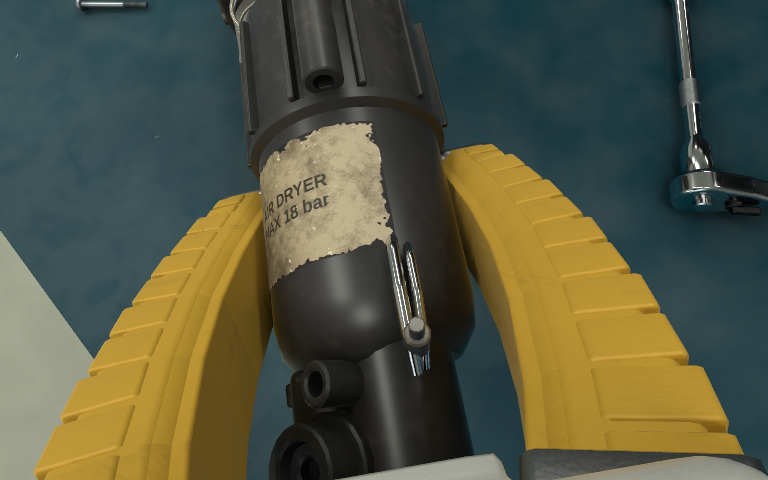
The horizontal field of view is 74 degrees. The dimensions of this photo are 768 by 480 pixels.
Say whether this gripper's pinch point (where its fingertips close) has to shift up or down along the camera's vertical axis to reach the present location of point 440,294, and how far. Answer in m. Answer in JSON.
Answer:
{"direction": "down", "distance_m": 0.022}

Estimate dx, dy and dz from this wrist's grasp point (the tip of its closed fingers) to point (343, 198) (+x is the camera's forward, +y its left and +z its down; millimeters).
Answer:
(-47, 3, -1)

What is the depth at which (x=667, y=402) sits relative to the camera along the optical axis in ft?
0.208

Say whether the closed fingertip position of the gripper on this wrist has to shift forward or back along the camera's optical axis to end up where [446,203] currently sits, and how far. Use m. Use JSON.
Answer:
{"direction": "back", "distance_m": 0.033}

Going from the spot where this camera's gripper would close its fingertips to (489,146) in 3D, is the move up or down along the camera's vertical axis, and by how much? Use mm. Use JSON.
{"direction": "up", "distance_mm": 20}

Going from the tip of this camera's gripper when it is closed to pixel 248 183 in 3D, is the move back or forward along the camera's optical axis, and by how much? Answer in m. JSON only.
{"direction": "forward", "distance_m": 0.179}

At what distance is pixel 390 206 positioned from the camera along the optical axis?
0.399 ft

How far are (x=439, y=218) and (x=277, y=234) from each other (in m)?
0.041

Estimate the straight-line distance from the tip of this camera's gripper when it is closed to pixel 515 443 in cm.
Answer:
17.9

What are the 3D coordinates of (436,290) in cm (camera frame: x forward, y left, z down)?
(11.7, -1.2, 1.2)

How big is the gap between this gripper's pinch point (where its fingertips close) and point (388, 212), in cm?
4.8

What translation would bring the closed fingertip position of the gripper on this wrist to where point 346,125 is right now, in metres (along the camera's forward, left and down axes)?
(-0.039, 0.003, -0.020)

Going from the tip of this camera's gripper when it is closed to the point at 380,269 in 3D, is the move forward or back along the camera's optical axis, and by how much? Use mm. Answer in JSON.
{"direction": "back", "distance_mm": 53}

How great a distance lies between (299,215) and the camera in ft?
0.407

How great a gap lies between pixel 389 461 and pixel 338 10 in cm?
11.6

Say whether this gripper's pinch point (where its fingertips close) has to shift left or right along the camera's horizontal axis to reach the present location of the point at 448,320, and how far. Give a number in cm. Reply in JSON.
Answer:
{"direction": "right", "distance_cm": 2.2}

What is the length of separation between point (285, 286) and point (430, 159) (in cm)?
5.1

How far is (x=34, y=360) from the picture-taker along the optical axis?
118.0 centimetres

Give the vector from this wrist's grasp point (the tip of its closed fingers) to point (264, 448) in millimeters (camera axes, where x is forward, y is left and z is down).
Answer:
(123, 61, 128)

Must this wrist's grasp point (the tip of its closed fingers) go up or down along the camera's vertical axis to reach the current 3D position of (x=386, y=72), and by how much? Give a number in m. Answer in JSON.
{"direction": "up", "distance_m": 0.036}
